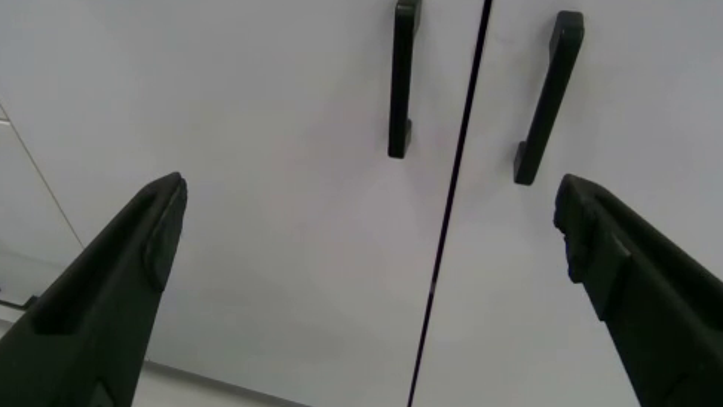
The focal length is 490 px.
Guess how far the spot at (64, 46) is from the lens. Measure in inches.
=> ~13.5in.
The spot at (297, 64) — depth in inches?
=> ~12.1in.
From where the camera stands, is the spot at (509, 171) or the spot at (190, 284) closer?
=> The spot at (509, 171).
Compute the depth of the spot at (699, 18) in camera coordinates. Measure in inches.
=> ~9.4in.
